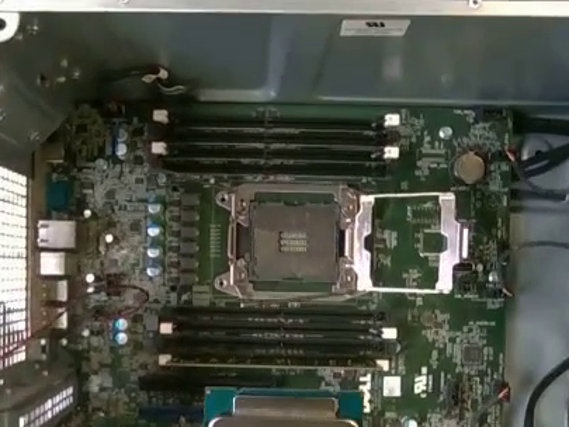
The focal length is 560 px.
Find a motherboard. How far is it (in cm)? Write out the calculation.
Pixel: (274, 246)
Opposite edges: (85, 308), (503, 309)
Apparent size = sqrt((503 - 85)^2 + (309 - 308)^2) = 418 px
Real size: about 28.0 cm
Distance = focal length * real size / apparent size = 560 * 28.0 / 418 = 37.5 cm
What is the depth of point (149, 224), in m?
0.36
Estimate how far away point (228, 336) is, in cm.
36.9
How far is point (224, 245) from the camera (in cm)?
37.0
